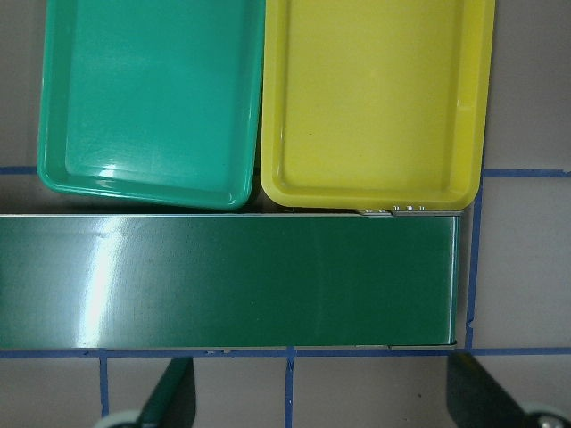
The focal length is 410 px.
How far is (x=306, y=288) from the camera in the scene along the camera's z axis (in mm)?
466

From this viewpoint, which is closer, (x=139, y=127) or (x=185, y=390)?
(x=185, y=390)

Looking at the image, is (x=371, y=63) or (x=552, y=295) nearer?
(x=371, y=63)

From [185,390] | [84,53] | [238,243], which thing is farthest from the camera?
[84,53]

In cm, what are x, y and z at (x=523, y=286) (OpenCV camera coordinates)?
(31.2, 9.6, 54.8)

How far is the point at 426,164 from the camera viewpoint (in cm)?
52.5

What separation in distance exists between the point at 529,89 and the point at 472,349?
346 mm

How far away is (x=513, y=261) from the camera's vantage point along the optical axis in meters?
0.54

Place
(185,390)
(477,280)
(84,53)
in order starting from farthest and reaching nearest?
1. (477,280)
2. (84,53)
3. (185,390)

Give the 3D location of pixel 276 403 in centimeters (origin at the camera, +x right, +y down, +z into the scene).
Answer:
(-1.5, 25.5, 55.8)

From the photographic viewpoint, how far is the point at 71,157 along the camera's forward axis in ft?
1.68

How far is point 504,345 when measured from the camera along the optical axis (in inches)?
21.97

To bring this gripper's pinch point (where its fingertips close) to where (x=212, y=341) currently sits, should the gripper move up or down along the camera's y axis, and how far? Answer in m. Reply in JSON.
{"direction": "down", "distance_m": 0.087}

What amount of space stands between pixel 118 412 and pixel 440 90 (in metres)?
0.59

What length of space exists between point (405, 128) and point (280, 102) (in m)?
0.16

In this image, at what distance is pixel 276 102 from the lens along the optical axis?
490mm

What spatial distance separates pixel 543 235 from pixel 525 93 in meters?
0.18

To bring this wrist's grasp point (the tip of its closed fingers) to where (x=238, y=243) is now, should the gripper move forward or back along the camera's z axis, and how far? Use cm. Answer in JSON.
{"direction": "forward", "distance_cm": 29.8}

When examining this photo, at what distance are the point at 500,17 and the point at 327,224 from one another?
0.34m

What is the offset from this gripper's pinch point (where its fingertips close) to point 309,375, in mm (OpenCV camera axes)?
(17, 159, 394)

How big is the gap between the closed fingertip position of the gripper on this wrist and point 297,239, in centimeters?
30.1

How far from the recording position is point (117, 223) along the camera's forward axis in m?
0.45

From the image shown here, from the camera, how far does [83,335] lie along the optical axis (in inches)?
18.32

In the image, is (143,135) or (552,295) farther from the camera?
(552,295)

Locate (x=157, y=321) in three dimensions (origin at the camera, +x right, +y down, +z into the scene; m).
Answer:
(-0.146, 0.121, 0.466)

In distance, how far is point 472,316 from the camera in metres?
0.55

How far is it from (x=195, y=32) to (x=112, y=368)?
1.452 feet
